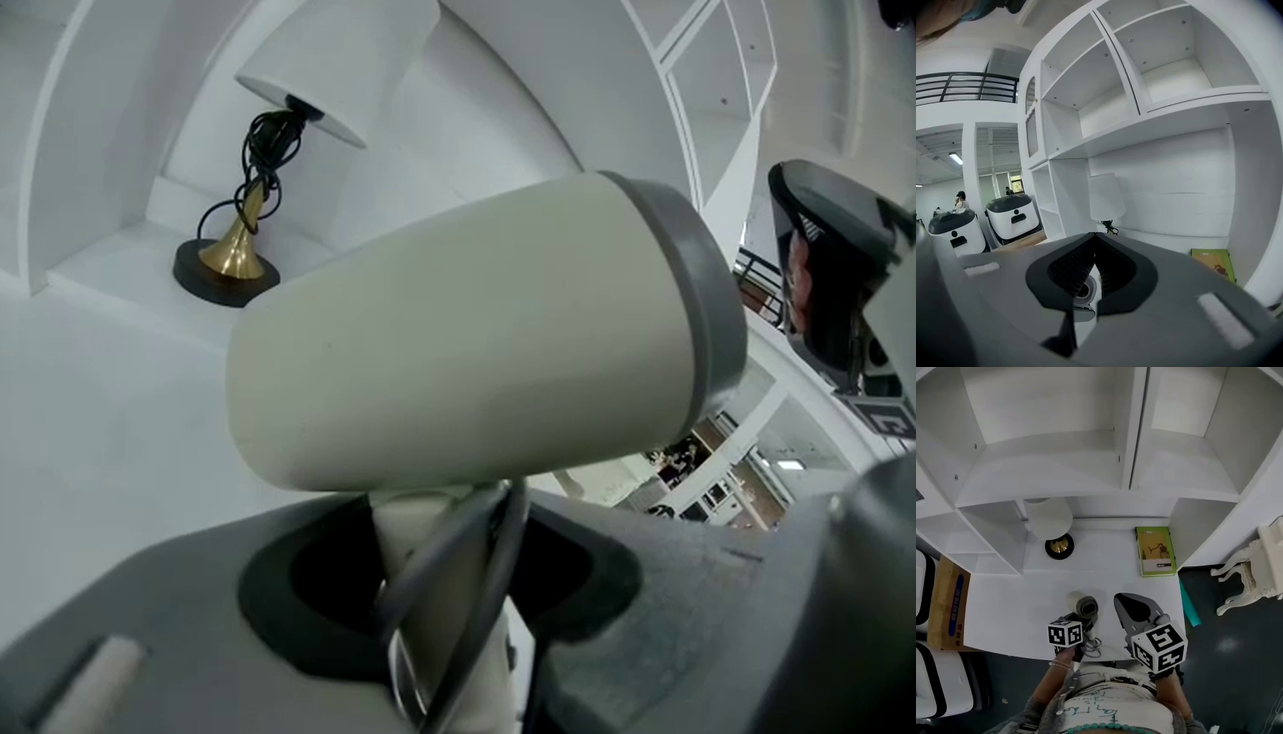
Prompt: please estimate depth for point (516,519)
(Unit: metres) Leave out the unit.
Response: 0.066

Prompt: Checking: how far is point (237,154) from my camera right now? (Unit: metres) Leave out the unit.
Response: 0.212

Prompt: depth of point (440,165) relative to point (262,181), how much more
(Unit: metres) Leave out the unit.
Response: 0.169

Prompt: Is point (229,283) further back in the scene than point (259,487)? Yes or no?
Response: Yes

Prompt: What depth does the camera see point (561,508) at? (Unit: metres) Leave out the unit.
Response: 0.068

